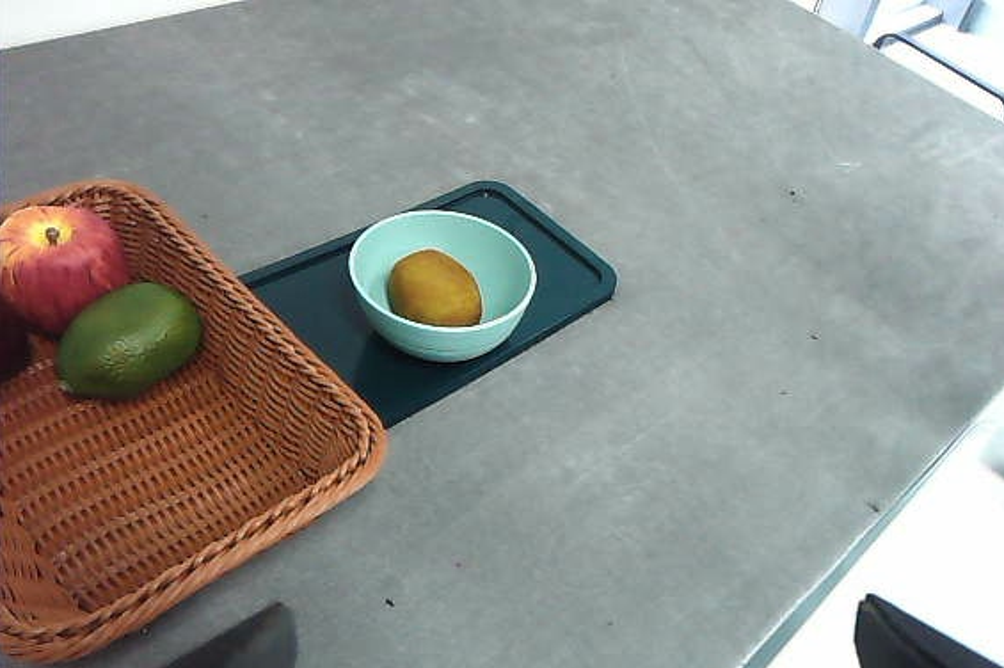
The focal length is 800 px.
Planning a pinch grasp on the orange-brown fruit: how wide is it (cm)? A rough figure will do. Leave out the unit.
6

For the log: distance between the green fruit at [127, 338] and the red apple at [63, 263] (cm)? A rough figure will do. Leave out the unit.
6

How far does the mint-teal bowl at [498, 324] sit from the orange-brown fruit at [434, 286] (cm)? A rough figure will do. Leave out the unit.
5

